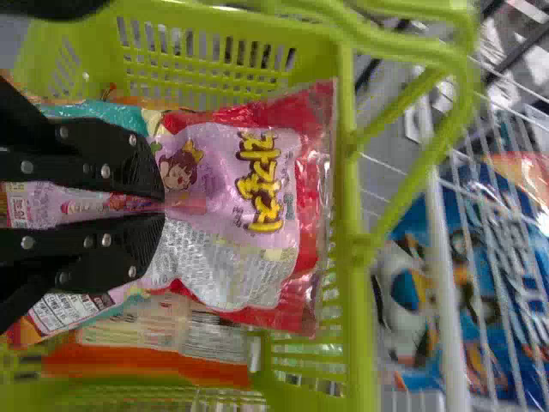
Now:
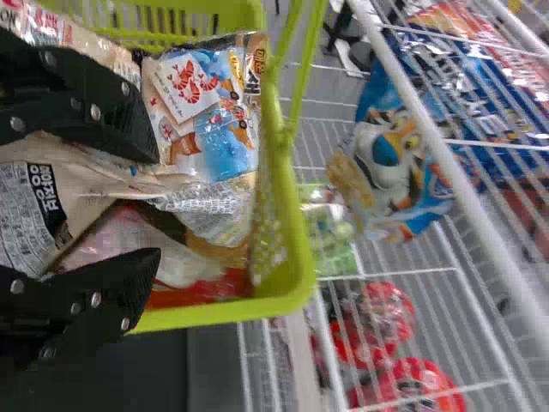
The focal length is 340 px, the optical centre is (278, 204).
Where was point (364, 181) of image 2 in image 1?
[373, 309]
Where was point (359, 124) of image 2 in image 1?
[392, 244]
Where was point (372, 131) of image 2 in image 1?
[402, 260]
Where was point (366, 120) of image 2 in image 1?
[400, 243]
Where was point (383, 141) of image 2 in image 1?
[409, 278]
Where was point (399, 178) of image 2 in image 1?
[411, 329]
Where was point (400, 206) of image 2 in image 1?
[402, 360]
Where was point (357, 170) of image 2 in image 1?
[370, 292]
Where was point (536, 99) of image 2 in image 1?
out of view
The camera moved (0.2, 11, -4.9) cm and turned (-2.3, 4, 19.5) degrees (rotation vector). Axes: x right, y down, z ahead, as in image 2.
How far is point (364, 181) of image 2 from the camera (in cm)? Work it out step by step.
Same point in image 1: (373, 309)
Lens distortion: small
With the camera's turn undone = (373, 309) rotated by (2.3, -4, -19.5) degrees = (374, 260)
Disparity in y = 260 - 181 = 79 px
Pixels from centre = 260 - 204 = 56 px
Depth = (focal length * move down - pixels from centre * move ahead) / disparity = (340 * 11 - 56 * (-4.9)) / 79 = (3740 - (-274.4)) / 79 = 4014.4 / 79 = 50.8 cm
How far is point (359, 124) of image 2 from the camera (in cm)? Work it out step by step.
Same point in image 1: (392, 244)
Lens distortion: small
With the camera's turn undone = (392, 244) rotated by (2.3, -4, -19.5) degrees = (371, 194)
Disparity in y = 194 - 124 = 70 px
Pixels from centre = 194 - 204 = -10 px
Depth = (focal length * move down - pixels from centre * move ahead) / disparity = (340 * 11 - (-10) * (-4.9)) / 70 = (3740 - 49) / 70 = 3691 / 70 = 52.7 cm
